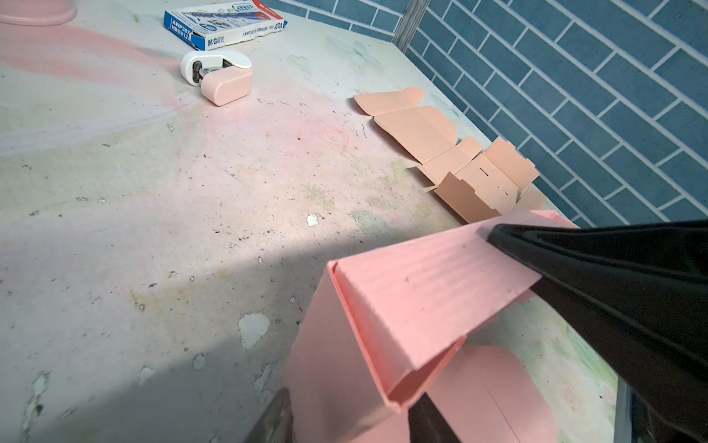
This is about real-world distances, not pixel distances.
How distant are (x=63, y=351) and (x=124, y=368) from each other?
2.7 cm

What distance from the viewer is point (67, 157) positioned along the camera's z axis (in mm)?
172

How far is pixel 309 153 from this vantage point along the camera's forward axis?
0.289 metres

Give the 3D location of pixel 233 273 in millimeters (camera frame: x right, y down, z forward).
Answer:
(-81, 34, 173)

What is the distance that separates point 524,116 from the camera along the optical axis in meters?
0.632

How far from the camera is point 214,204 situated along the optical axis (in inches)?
7.85

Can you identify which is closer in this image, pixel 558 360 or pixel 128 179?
pixel 128 179

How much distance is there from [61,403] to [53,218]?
3.84 inches

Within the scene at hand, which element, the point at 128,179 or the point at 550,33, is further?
the point at 550,33

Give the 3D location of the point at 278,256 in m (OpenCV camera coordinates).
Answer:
(-0.058, 0.026, 0.196)

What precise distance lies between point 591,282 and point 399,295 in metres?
0.069

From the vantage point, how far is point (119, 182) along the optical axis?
0.177m

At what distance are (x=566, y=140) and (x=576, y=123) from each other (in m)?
0.031

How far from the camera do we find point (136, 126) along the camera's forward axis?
0.692 ft

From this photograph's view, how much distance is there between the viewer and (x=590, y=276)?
0.091m

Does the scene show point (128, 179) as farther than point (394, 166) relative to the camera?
No

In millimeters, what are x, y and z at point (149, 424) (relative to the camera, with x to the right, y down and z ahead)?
(-96, 88, 112)

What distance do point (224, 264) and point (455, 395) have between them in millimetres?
188

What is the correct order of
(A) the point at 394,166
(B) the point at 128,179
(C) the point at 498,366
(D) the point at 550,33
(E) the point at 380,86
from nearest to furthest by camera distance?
(B) the point at 128,179 < (C) the point at 498,366 < (A) the point at 394,166 < (E) the point at 380,86 < (D) the point at 550,33

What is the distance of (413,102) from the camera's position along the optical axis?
518 millimetres

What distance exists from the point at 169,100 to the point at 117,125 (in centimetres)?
5.4

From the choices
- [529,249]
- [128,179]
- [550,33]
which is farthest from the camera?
[550,33]

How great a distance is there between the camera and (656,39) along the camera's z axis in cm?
48.5
